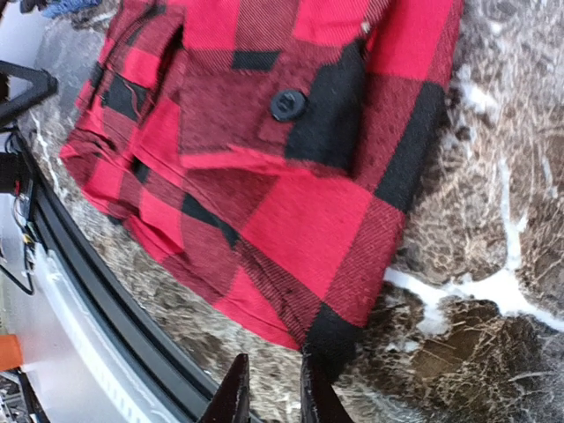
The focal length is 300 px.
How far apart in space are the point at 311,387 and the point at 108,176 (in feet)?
0.61

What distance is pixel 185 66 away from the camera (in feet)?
0.38

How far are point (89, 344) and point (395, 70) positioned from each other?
293mm

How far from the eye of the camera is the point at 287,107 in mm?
94

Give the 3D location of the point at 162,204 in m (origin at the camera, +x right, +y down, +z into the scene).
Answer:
(-0.054, -0.004, 0.140)

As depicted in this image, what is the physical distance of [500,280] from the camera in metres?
0.08

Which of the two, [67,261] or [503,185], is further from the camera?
[67,261]

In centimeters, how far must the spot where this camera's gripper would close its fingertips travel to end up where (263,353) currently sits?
3.5

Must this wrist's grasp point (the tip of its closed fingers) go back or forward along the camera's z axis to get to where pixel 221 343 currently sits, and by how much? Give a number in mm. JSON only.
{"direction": "forward", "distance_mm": 46}

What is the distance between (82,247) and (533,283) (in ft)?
0.96

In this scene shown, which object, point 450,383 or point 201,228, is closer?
point 450,383

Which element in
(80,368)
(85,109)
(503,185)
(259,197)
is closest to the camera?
(503,185)

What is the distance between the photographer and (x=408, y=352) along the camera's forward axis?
0.10m

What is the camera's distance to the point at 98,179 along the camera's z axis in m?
0.20

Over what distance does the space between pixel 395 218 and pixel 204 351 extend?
11.9 cm

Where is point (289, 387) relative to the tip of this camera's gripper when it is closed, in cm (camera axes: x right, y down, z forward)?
(0.7, 2.7, 2.6)

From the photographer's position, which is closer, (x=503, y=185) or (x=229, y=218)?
(x=503, y=185)

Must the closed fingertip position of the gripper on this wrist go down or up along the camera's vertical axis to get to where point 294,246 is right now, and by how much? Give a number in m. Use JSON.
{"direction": "up", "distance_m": 0.040}

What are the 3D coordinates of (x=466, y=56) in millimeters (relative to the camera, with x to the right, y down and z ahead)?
(69, -55, 83)

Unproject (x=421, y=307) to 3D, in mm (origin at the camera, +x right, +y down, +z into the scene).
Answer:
(51, 33, 93)

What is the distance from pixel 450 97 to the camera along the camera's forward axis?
8.7cm

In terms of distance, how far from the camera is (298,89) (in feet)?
0.31

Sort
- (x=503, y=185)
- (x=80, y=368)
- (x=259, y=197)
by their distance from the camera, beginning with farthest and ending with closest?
(x=80, y=368) → (x=259, y=197) → (x=503, y=185)

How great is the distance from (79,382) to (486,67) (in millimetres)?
404

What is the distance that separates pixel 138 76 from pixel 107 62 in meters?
0.05

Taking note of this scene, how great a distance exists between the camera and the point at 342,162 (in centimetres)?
8.9

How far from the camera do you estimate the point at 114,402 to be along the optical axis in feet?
0.66
